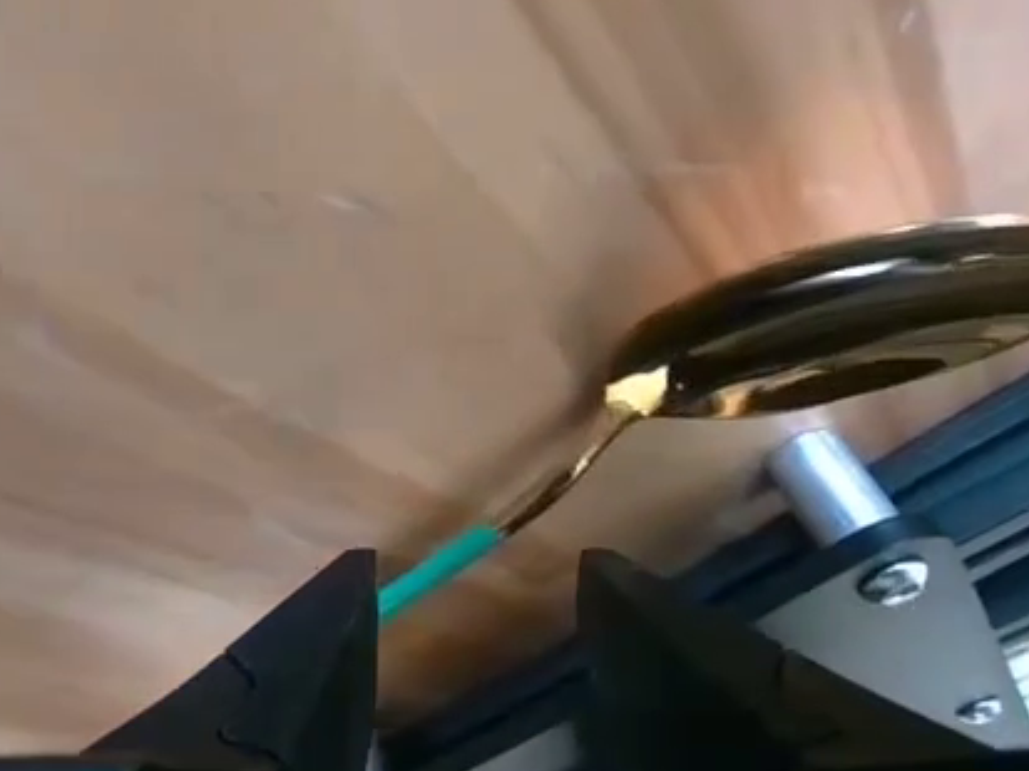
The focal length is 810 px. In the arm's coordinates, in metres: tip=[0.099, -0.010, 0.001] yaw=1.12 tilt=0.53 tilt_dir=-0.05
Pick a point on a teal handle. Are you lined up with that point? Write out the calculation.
Teal handle: pixel (436, 570)
Going straight down, the gripper lands at: (461, 507)
Gap right in the picture ~ -0.003 m
Gap up in the picture ~ -0.014 m
Picture right, in the arm's axes = (cos(yaw), sin(yaw)) = (cos(1.12), sin(1.12)) = (0.436, 0.900)
Picture up, in the arm's axes = (-sin(yaw), cos(yaw)) = (-0.900, 0.436)
Move = gap right * picture right + gap up * picture up = -0.003 * (0.436, 0.900) + (-0.014) * (-0.900, 0.436) = (0.011, -0.009) m
Target = tip + move = (0.099, -0.010) + (0.011, -0.009) = (0.110, -0.019) m
Distance to move = sqrt(0.011**2 + (-0.009)**2) = 0.014 m
Lined up (within 0.02 m)? 0.014 < 0.02, so yes
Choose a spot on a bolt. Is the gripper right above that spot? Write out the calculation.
Bolt: pixel (896, 578)
Going straight down, the gripper lands at: (461, 507)
Gap right in the picture ~ 0.061 m
Gap up in the picture ~ -0.006 m
Picture right, in the arm's axes = (cos(yaw), sin(yaw)) = (cos(1.12), sin(1.12)) = (0.436, 0.900)
Picture up, in the arm's axes = (-sin(yaw), cos(yaw)) = (-0.900, 0.436)
Move = gap right * picture right + gap up * picture up = 0.061 * (0.436, 0.900) + (-0.006) * (-0.900, 0.436) = (0.032, 0.052) m
Target = tip + move = (0.099, -0.010) + (0.032, 0.052) = (0.131, 0.042) m
Distance to move = sqrt(0.032**2 + 0.052**2) = 0.061 m
Lined up (within 0.02 m)? 0.061 >= 0.02, so no
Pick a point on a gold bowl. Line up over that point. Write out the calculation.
Gold bowl: pixel (871, 302)
Going straight down, the gripper lands at: (461, 507)
Gap right in the picture ~ 0.038 m
Gap up in the picture ~ 0.042 m
Picture right, in the arm's axes = (cos(yaw), sin(yaw)) = (cos(1.12), sin(1.12)) = (0.436, 0.900)
Picture up, in the arm's axes = (-sin(yaw), cos(yaw)) = (-0.900, 0.436)
Move = gap right * picture right + gap up * picture up = 0.038 * (0.436, 0.900) + 0.042 * (-0.900, 0.436) = (-0.021, 0.053) m
Target = tip + move = (0.099, -0.010) + (-0.021, 0.053) = (0.078, 0.043) m
Distance to move = sqrt((-0.021)**2 + 0.053**2) = 0.057 m
Lined up to begin with (within 0.02 m)? 0.057 >= 0.02, so no
